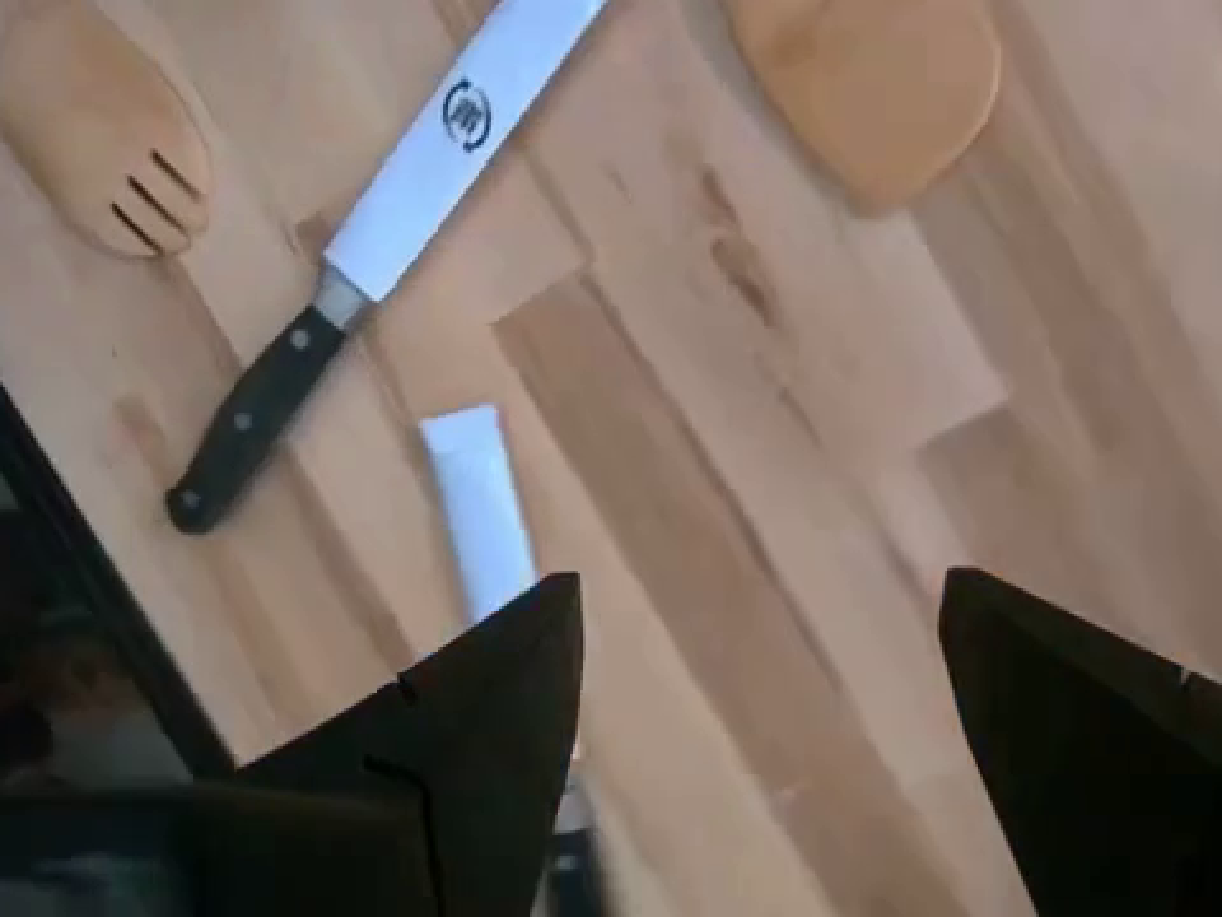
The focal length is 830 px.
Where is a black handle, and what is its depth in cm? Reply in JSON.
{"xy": [271, 390], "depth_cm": 27.2}
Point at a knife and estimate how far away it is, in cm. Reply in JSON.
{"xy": [413, 187], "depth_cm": 25.8}
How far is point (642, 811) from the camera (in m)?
0.29
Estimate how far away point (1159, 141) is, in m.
0.23
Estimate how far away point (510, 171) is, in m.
0.26
